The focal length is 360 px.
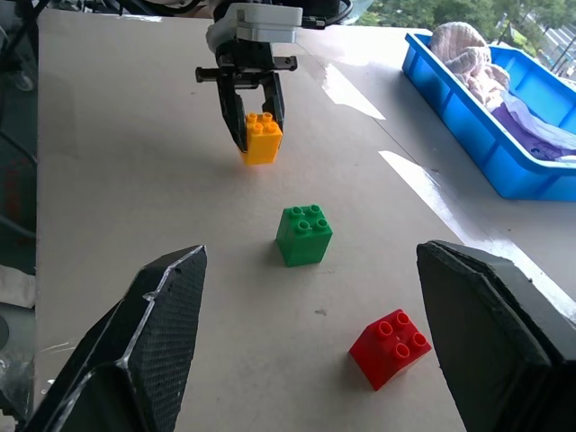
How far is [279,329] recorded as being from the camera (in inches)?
9.23

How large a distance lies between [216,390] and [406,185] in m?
0.271

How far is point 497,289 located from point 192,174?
0.284m

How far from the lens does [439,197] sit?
367 millimetres

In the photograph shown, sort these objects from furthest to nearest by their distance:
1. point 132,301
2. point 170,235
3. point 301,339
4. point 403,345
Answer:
point 170,235 → point 301,339 → point 403,345 → point 132,301

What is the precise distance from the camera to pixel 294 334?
0.234 metres

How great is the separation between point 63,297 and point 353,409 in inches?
7.53

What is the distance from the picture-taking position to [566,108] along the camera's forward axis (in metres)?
0.513

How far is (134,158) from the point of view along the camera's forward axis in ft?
1.045

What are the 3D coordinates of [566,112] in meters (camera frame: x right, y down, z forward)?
(0.415, -0.155, 0.513)

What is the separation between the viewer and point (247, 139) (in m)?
0.311

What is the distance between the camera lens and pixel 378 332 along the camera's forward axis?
0.673ft

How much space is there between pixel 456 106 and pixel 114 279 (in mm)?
439

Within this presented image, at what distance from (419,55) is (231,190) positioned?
1.276 ft

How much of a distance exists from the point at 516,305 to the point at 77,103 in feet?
1.352

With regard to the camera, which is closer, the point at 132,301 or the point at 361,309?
the point at 132,301

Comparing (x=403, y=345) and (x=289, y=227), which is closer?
(x=403, y=345)

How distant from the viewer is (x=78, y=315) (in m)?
0.215

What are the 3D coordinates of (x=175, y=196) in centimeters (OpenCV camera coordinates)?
(-9.1, -1.7, 29.7)

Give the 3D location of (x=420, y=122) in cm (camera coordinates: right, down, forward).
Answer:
(18.3, -12.6, 47.1)

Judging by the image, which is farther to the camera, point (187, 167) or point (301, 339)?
point (187, 167)

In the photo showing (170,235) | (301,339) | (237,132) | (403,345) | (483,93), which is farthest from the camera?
(483,93)

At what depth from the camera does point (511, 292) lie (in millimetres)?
66
